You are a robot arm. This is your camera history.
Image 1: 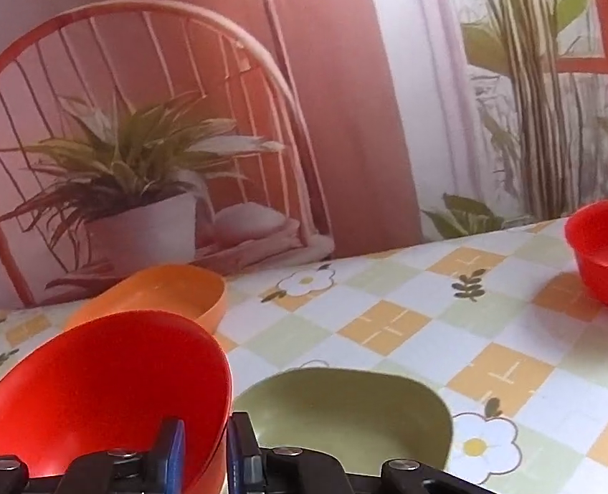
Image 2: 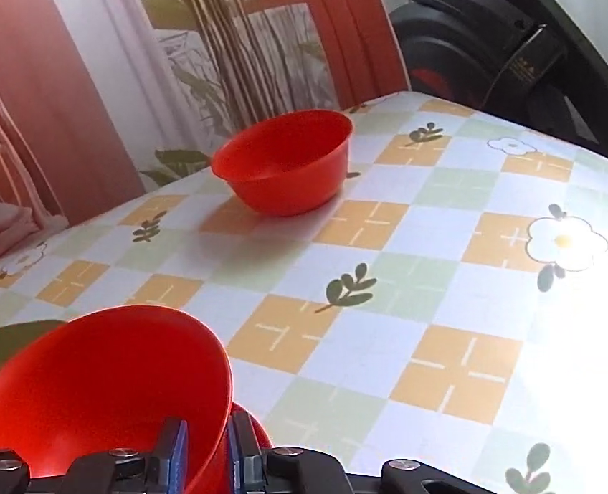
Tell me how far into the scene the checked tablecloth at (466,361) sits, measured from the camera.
Estimated at 0.273 m.
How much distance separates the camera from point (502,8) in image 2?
0.626 m from the camera.
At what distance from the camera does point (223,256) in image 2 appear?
Looks like 0.411 m.
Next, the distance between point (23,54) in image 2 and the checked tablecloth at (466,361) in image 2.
0.576 m
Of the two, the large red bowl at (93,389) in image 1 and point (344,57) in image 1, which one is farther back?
Point (344,57) in image 1 sits farther back.
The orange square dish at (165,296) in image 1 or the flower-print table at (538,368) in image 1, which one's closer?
The flower-print table is nearer.
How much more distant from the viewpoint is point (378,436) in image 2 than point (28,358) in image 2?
Depth difference is 0.062 m.
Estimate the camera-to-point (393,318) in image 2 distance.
Point (393,318) in image 2 sits about 0.311 m away.
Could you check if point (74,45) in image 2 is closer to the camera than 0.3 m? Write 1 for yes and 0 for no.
0
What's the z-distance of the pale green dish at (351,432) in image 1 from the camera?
0.325 m or so.
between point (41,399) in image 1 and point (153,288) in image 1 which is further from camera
Point (153,288) in image 1 is more distant.
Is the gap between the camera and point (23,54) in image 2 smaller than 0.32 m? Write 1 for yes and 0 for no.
0
